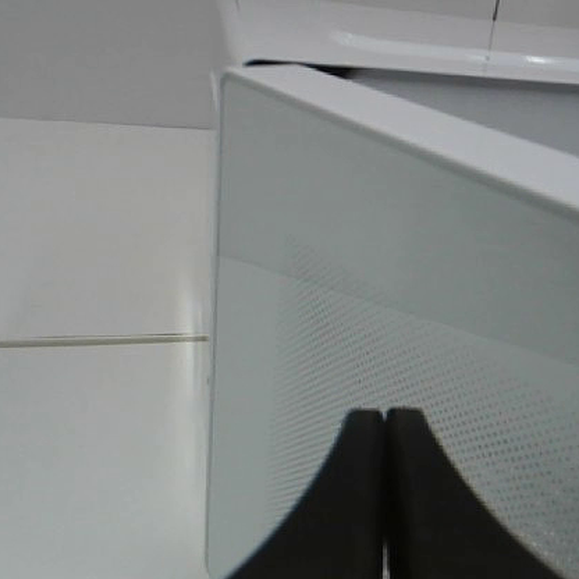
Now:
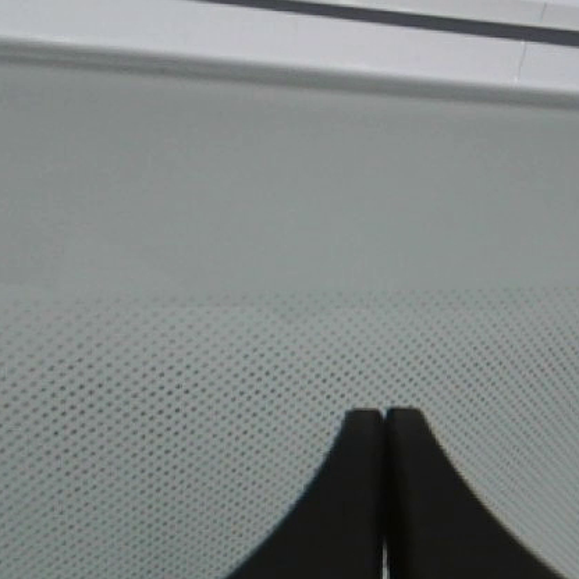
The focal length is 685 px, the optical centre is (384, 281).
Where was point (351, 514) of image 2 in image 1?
on the gripper
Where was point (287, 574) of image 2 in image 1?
on the gripper
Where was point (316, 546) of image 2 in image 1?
on the gripper
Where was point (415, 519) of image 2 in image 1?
on the gripper
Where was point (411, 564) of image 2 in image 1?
on the gripper
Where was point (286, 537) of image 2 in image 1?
on the gripper
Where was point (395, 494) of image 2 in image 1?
on the gripper
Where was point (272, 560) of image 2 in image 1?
on the gripper
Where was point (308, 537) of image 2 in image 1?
on the gripper
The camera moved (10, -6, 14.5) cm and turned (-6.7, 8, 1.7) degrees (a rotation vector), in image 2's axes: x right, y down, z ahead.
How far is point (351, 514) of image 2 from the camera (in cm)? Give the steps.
In image 1: it moves with the camera, so can't triangulate
Depth by eye ≈ 8.3 cm
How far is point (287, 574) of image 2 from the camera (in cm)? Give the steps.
In image 1: it moves with the camera, so can't triangulate
Depth by eye ≈ 7.0 cm
